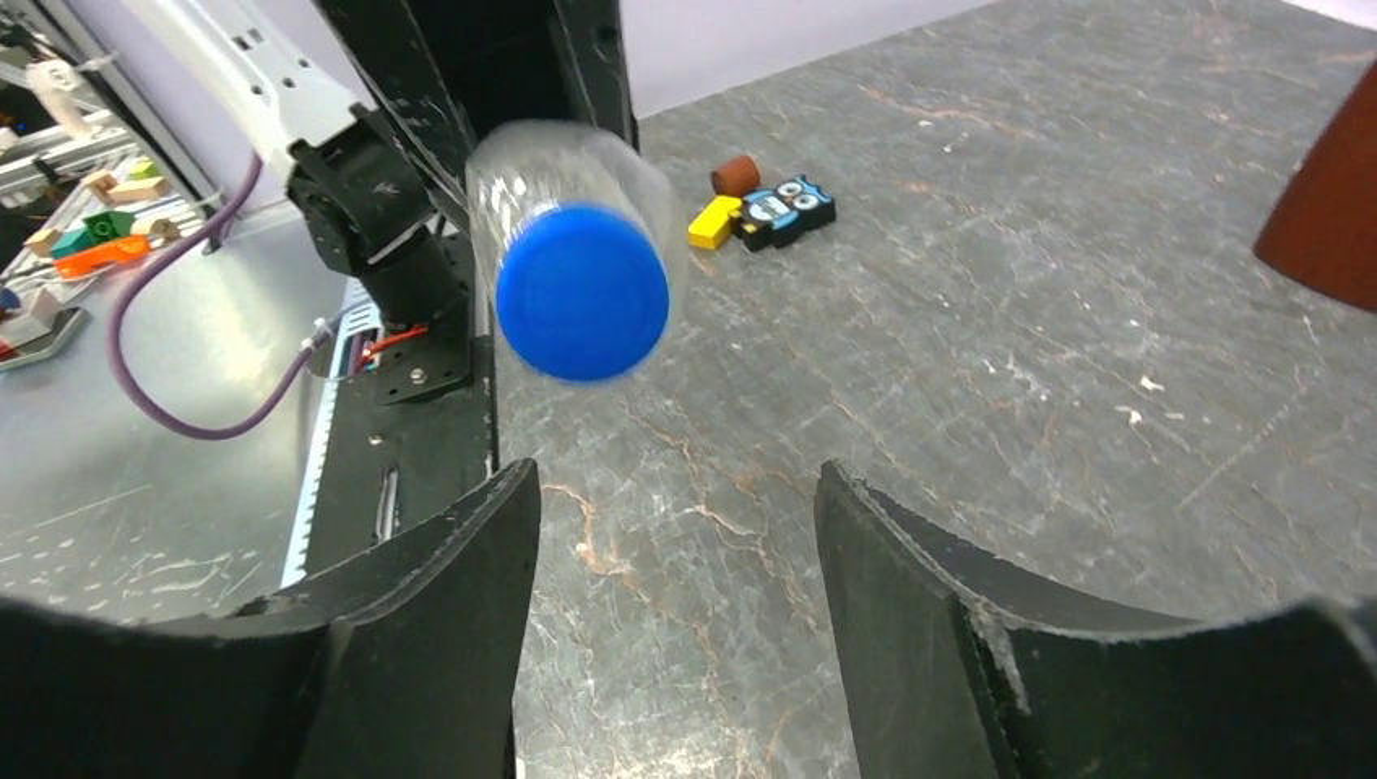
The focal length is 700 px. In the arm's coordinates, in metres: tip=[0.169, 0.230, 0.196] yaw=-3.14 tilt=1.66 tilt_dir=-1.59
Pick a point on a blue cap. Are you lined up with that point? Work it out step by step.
Blue cap: at (582, 292)
Where the gripper would land if lowered straight down: (677, 470)
Offset right in the image ≈ -0.006 m
Offset up in the image ≈ 0.001 m
Image right, in the arm's axes = (cos(yaw), sin(yaw)) = (cos(-3.14), sin(-3.14)) = (-1.000, -0.002)
Image up, in the arm's axes = (-sin(yaw), cos(yaw)) = (0.002, -1.000)
Move = offset right × image right + offset up × image up = -0.006 × (-1.000, -0.002) + 0.001 × (0.002, -1.000) = (0.006, -0.001) m
New position = tip + move = (0.169, 0.230) + (0.006, -0.001) = (0.175, 0.229) m
Distance to move = √(0.006² + (-0.001)²) = 0.006 m
Lined up (within 0.02 m)? 0.006 < 0.02, so yes
